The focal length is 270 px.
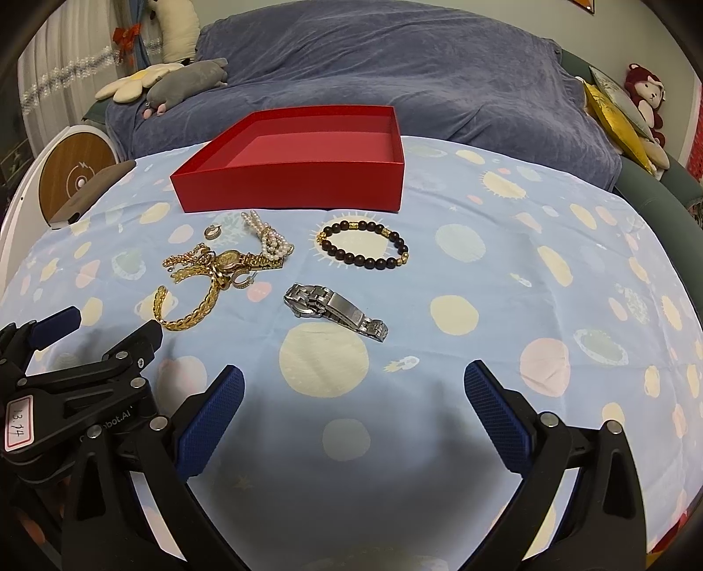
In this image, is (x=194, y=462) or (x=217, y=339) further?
(x=217, y=339)

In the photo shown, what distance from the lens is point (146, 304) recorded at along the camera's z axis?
0.586 feet

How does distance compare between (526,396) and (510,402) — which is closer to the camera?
(510,402)

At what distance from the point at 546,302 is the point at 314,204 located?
224 mm

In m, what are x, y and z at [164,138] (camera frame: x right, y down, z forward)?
(-0.758, -0.595, 0.780)

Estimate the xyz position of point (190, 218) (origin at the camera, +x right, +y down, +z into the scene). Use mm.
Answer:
(-176, -74, 253)

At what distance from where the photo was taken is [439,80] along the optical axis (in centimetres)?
82.4

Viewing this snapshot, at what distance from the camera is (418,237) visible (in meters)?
0.23

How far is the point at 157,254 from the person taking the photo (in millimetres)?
217

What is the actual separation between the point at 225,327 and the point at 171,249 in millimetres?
122

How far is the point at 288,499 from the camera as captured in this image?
0.334 feet

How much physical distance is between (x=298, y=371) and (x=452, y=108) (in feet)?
2.87

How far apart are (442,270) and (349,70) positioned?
3.696 feet

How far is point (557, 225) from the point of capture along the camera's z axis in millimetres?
248

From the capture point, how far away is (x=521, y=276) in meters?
0.20

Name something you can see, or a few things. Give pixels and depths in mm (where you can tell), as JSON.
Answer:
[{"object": "silver watch", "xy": [334, 310], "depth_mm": 162}, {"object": "empty red box", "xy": [290, 185], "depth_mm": 232}, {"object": "small ring", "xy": [214, 232]}, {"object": "dark bead bracelet", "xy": [363, 246]}, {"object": "gold bangle", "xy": [189, 308]}, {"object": "pearl bracelet", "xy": [266, 235]}]

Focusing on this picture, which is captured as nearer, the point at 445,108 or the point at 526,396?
the point at 526,396

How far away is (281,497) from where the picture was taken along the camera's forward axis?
10.2 cm
